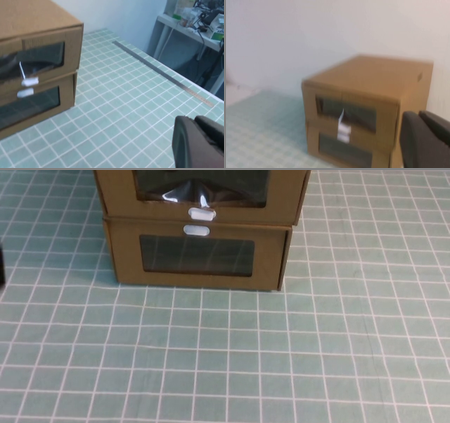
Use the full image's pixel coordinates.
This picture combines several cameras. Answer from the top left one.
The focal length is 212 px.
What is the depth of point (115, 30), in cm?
113.6
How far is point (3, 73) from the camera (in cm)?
42.6
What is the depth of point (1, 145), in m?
0.539
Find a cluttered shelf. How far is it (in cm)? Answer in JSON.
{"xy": [195, 24], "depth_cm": 128.0}
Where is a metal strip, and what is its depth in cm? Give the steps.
Pixel: (164, 73)
Edge pixels: (113, 41), (213, 106)
Size in pixels = √((213 - 113)² + (106 - 41)²) = 119 px
True size ≈ 51.0 cm
Depth = focal length · true size / size in pixels = 212 · 51.0 / 119 = 90.9 cm
